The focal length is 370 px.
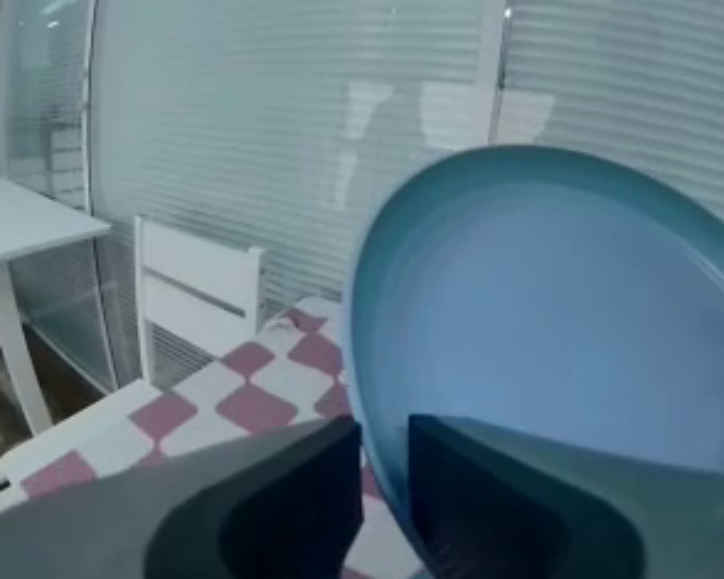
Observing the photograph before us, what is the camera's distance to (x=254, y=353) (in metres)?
0.496

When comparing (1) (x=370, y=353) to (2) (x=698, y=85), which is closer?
(1) (x=370, y=353)

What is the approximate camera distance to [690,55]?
330mm

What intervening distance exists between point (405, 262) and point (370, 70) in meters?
0.497

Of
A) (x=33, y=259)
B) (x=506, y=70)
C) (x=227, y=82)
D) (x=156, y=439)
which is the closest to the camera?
(x=156, y=439)

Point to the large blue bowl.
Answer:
(572, 316)

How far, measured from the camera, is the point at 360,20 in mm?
496

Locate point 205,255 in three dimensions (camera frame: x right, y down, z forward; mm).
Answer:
(-280, -57, 640)

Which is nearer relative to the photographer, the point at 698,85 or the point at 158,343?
the point at 698,85

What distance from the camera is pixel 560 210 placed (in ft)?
0.559

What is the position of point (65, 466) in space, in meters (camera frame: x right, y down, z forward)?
(-0.269, 0.170, 0.282)

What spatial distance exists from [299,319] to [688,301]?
0.507m

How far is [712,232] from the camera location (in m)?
0.158

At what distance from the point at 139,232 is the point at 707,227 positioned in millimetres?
866

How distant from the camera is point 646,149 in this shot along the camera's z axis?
40.6 centimetres

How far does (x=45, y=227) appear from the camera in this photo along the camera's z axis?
0.808 m

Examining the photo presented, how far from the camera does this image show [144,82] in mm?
728

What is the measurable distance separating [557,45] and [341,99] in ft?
1.130
